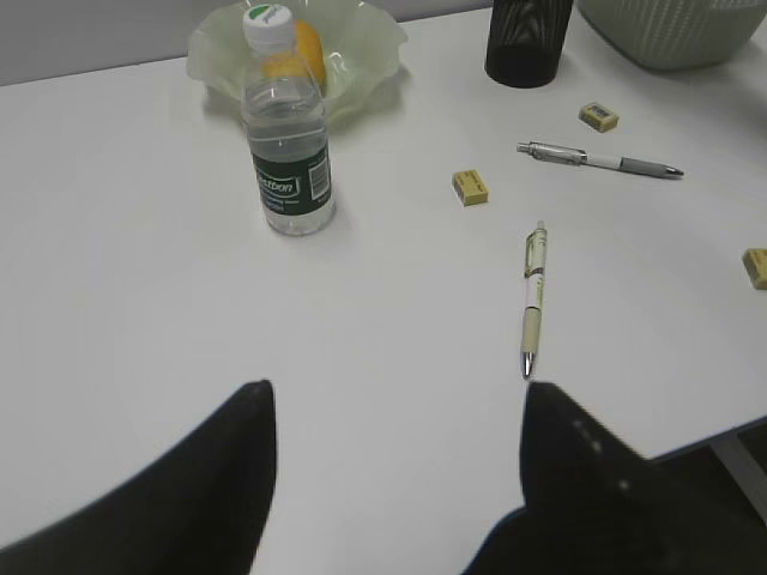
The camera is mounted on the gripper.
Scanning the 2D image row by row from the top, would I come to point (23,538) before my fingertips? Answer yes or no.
No

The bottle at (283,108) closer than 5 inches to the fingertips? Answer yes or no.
No

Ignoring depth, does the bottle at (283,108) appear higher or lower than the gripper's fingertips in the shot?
Higher

